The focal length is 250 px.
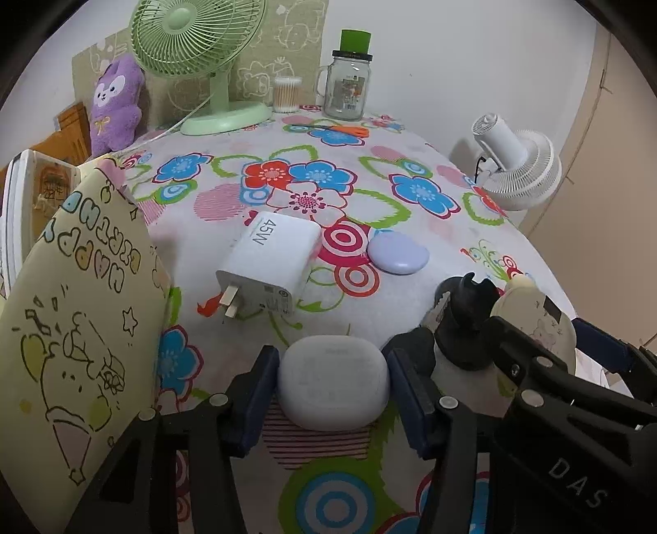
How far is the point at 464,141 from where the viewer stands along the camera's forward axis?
2.022 ft

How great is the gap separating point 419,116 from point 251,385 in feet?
2.372

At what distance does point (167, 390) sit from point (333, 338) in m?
0.094

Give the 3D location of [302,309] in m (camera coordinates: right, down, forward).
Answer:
(-0.016, 0.013, 0.148)

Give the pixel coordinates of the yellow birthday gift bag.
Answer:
[82, 328]

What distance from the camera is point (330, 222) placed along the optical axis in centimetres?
19.8

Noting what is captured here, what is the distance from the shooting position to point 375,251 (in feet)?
0.573

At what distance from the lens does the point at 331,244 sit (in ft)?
0.596

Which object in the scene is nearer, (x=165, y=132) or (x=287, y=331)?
(x=287, y=331)

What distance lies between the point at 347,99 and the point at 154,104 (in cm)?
42.1

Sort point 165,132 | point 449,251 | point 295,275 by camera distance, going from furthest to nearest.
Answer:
point 165,132, point 449,251, point 295,275

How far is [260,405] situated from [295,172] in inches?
9.10

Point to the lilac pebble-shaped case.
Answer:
[397, 250]

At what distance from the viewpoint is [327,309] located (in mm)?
149

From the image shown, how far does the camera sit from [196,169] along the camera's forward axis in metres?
0.241

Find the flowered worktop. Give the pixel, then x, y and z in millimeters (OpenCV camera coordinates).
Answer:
(410, 173), at (98, -140, 278)

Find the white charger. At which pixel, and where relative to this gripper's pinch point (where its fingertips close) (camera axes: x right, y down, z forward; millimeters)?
(272, 263), offset (-31, -48, 2)

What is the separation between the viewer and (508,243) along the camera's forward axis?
21.9 centimetres

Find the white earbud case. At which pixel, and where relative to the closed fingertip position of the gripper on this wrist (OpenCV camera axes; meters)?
(334, 379), offset (0.002, 0.004, -0.029)

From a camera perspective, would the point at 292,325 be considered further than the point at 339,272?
No

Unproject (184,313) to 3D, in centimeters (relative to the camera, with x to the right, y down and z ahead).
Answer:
(-8.9, 1.6, 13.5)

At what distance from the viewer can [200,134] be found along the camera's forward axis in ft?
1.039
